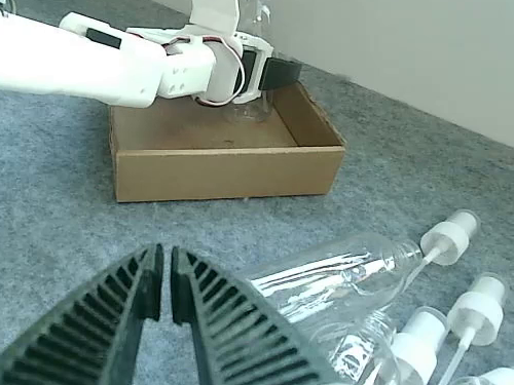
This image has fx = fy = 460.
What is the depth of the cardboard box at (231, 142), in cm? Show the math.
True size ≈ 15.4 cm
Opposite edges: (111, 150), (339, 136)
Size in pixels = √((339 − 111)² + (150 − 136)²) = 228 px
Distance = focal length × true size / size in pixels = 460 × 15.4 / 228 = 31.1 cm
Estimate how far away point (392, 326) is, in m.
0.227
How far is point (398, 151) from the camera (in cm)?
38.7
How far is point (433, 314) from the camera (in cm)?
24.0
